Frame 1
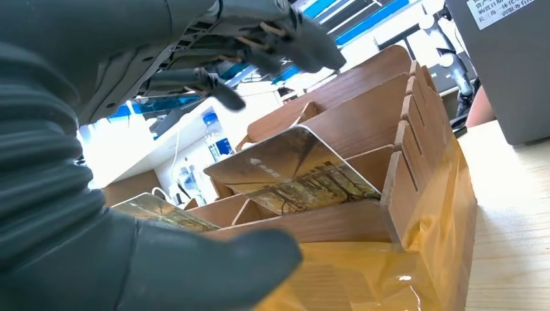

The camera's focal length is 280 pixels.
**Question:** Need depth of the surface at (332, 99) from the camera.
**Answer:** 24.7 cm

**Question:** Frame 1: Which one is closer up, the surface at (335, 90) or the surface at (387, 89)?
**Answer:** the surface at (387, 89)

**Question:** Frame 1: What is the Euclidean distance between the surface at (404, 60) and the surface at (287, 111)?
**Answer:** 11.5 cm

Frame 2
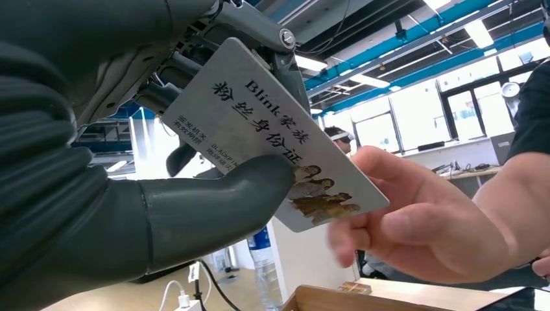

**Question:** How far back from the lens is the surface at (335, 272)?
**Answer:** 57.1 cm

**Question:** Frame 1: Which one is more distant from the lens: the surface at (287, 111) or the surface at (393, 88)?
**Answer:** the surface at (287, 111)

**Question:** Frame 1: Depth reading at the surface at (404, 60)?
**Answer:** 20.3 cm

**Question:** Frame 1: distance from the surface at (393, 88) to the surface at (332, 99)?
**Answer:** 7.4 cm

